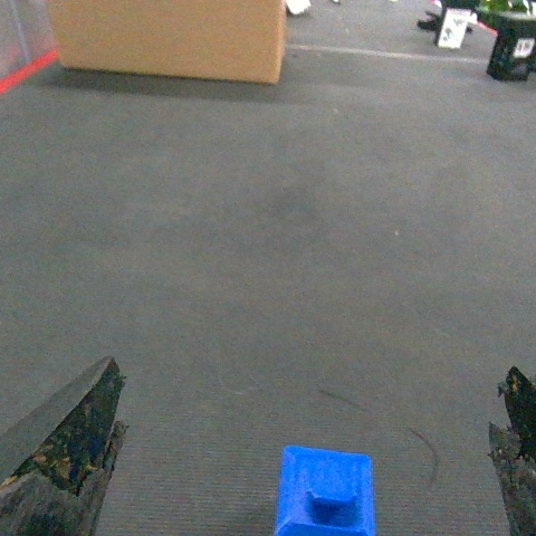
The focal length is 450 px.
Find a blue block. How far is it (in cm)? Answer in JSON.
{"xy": [326, 497], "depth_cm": 19.3}
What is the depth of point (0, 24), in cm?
87.7
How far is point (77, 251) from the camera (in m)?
0.46
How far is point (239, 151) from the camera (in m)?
0.67
